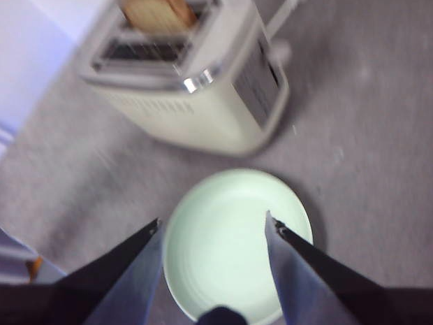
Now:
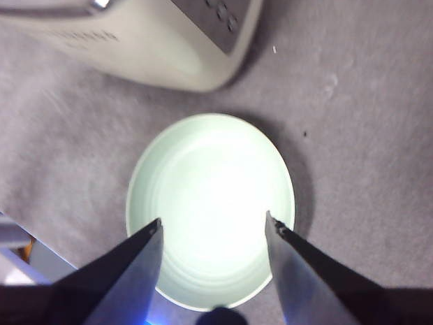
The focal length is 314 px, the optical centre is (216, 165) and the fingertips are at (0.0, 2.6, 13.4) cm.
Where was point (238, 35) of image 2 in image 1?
[269, 116]
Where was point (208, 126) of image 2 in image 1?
[240, 178]
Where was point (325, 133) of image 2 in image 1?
[335, 189]
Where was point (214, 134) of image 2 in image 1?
[245, 185]
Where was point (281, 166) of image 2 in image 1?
[300, 210]
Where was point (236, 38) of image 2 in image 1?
[268, 118]
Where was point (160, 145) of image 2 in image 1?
[197, 193]
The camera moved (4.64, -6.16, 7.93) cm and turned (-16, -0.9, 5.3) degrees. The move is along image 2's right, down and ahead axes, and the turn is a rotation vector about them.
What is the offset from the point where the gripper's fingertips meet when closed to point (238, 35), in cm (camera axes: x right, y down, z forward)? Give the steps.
Match in image 1: (269, 116)
Lens distortion: small
Corrected for the turn = (269, 116) rotated by (16, 0.9, -5.3) degrees = (270, 14)
Disparity in x = 270 - 238 = 32 px
Pixels from centre = 270 - 216 = 54 px
Depth = (focal length * move right - pixels from centre * move ahead) / disparity = (314 * 4.64 - 54 * 7.93) / 32 = (1456.96 - 428.22) / 32 = 1028.74 / 32 = 32.1 cm
Right of the camera = (x - centre x) * depth / focal length = (238 - 216) * 32.1 / 314 = 2.2 cm
Down from the camera = (y - centre y) * depth / focal length = (35 - 165) * 32.1 / 314 = -13.3 cm
Offset = (right, down, depth) - fingertips = (2.2, -13.3, 32.1) - (0.0, 2.6, 13.4) = (2.2, -15.9, 18.7) cm
Would closing now pinch that exact spot? no
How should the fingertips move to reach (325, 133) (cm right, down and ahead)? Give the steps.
Match in image 1: (335, 189)
Lens distortion: small
Corrected for the turn = (335, 189) rotated by (16, 0.9, -5.3) degrees = (341, 89)
Disparity in y = 89 - 133 = -44 px
Pixels from centre = 89 - 165 = -76 px
Depth = (focal length * move down - pixels from centre * move ahead) / disparity = (314 * (-6.16) - (-76) * 7.93) / (-44) = (-1934.24 - (-602.68)) / (-44) = -1331.56 / (-44) = 30.3 cm
Right of the camera = (x - centre x) * depth / focal length = (325 - 216) * 30.3 / 314 = 10.5 cm
Down from the camera = (y - centre y) * depth / focal length = (133 - 165) * 30.3 / 314 = -3.1 cm
Offset = (right, down, depth) - fingertips = (10.5, -3.1, 30.3) - (0.0, 2.6, 13.4) = (10.5, -5.7, 16.9) cm
Would closing now pinch that exact spot? no
